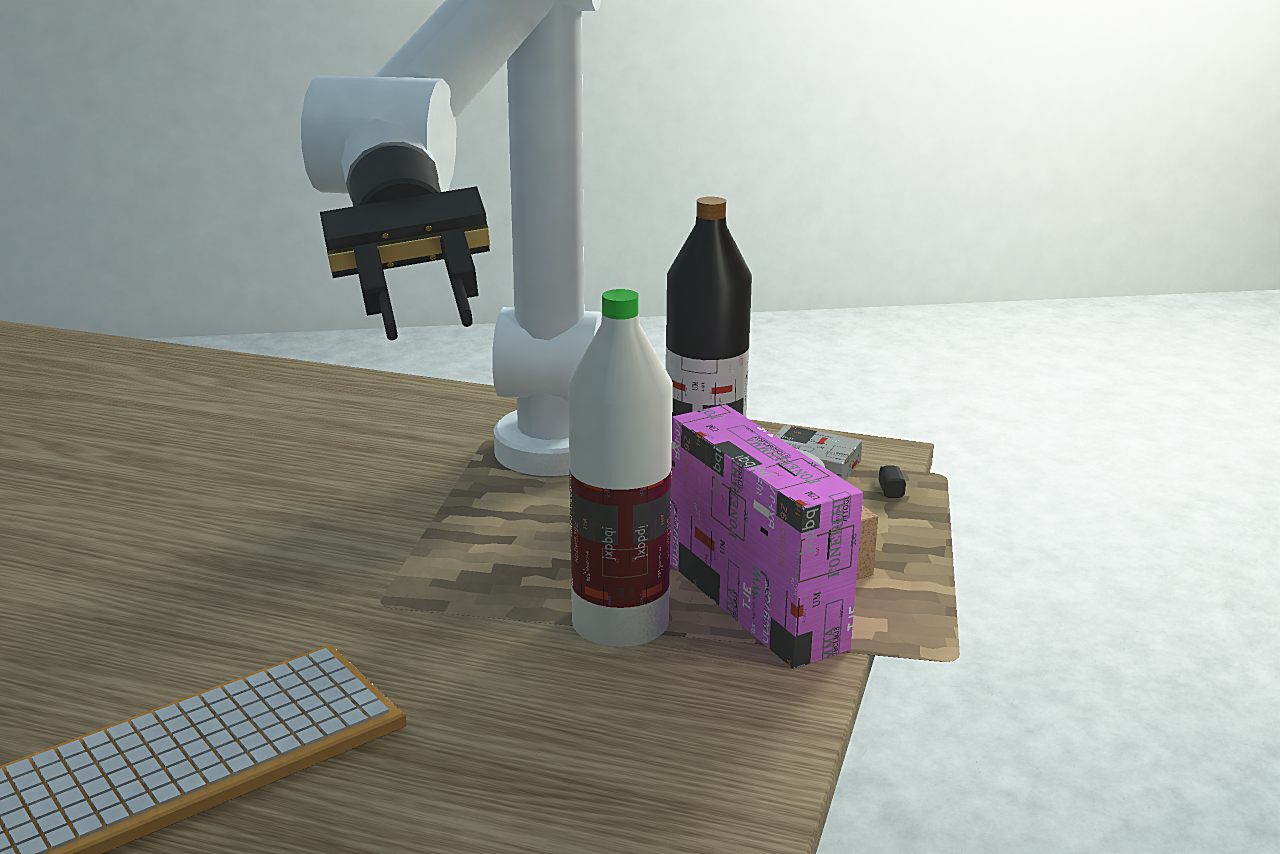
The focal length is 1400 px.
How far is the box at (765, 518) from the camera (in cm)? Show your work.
Actual size ≈ 18.6 cm
Opposite edges: (763, 642), (768, 432)
Size in pixels = sqrt((768 - 763)^2 + (642 - 432)^2) = 210 px
Distance = focal length * actual size / size in pixels = 1400 * 18.6 / 210 = 124.0 cm
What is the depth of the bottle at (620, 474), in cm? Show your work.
Actual size ≈ 31.8 cm
Opposite edges: (620, 289), (620, 646)
Size in pixels = 646 - 289 = 357 px
Distance = focal length * actual size / size in pixels = 1400 * 31.8 / 357 = 124.7 cm
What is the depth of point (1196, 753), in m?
2.199
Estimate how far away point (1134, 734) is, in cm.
224.2
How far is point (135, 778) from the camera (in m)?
1.037
